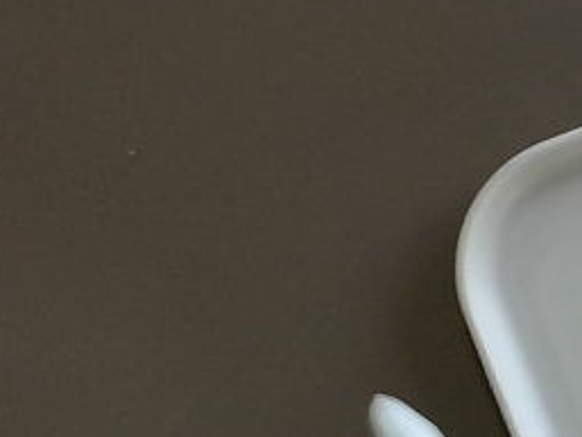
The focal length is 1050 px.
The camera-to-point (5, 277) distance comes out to 30.8 cm.
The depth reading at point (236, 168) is 29.0 cm.
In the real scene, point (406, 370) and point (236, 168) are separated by 7.2 cm, point to point.
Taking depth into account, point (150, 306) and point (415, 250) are 7.6 cm apart.
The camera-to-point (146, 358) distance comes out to 29.9 cm.
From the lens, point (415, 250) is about 27.9 cm away.
